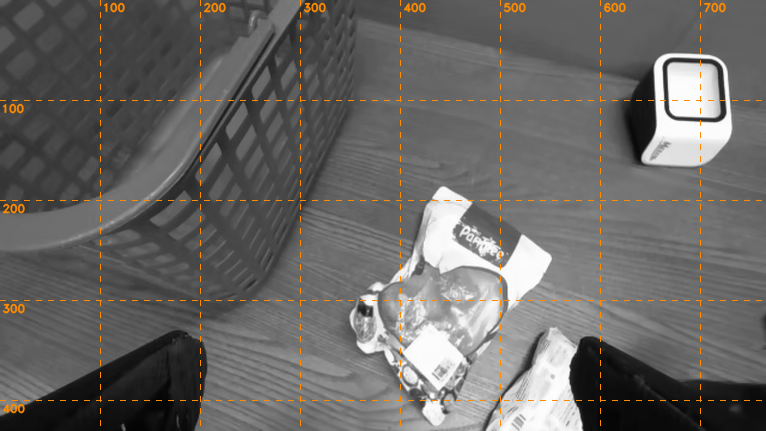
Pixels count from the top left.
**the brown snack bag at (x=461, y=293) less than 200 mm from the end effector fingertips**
nope

